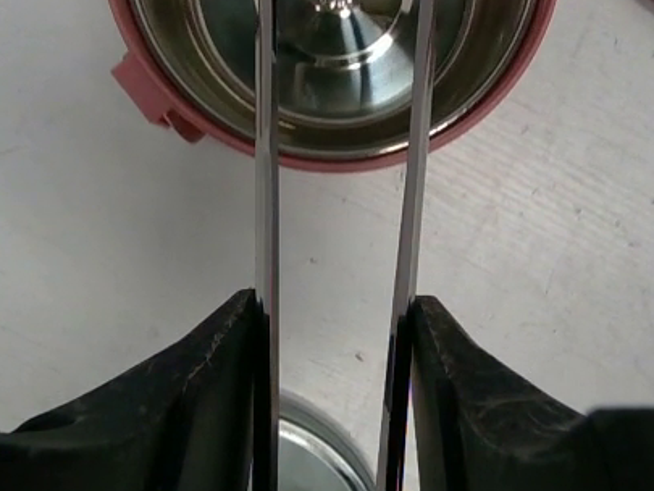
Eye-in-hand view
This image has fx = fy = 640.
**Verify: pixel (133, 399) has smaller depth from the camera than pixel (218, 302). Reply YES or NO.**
YES

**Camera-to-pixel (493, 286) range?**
approx. 28 centimetres

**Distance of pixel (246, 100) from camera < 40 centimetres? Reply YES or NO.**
YES

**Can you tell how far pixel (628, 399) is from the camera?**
approx. 28 centimetres

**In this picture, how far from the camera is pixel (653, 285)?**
approx. 28 centimetres

